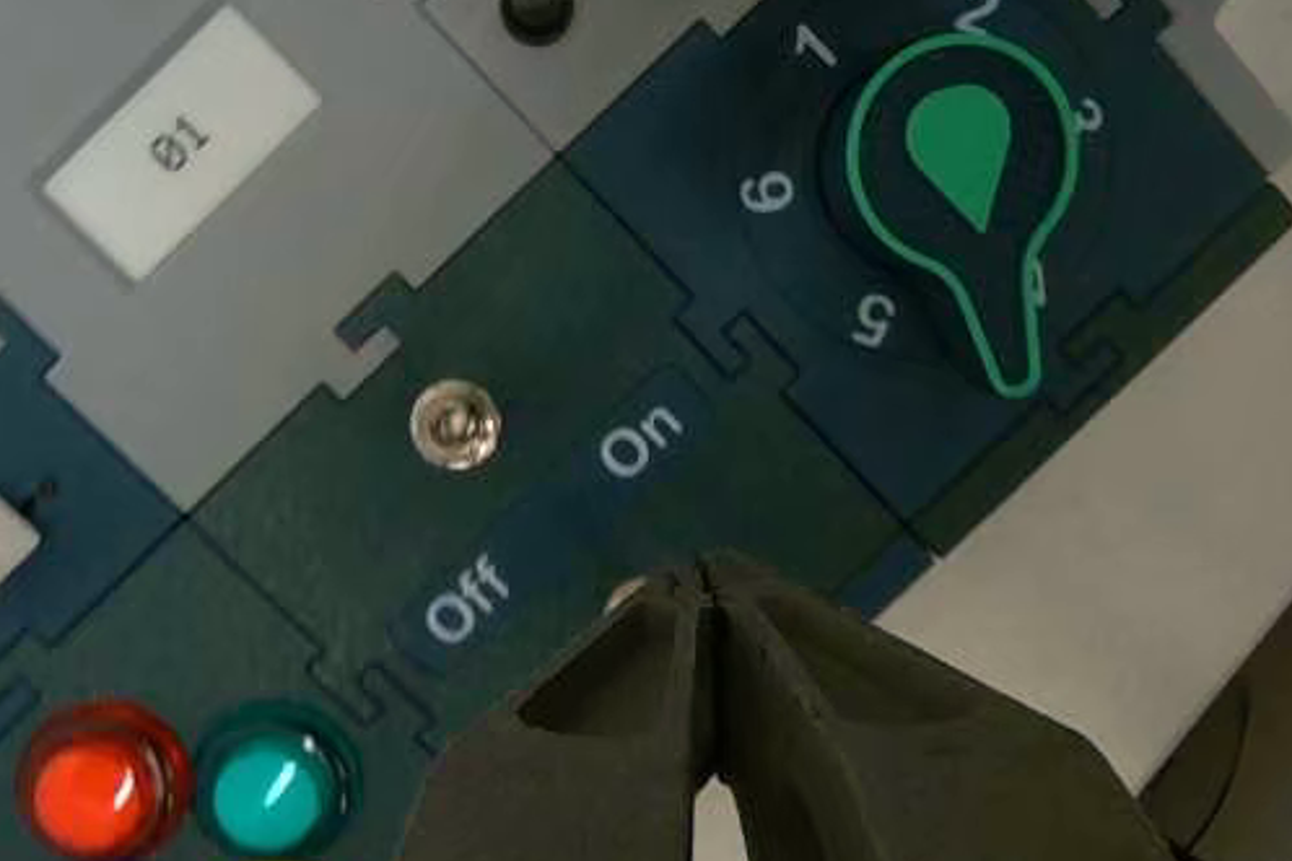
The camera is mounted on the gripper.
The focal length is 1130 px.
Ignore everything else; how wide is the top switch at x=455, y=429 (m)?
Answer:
about 0.017 m
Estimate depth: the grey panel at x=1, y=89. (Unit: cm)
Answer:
about 20.5 cm
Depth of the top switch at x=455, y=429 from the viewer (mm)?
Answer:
about 217 mm
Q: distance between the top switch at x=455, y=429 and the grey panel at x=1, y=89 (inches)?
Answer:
about 4.1 in
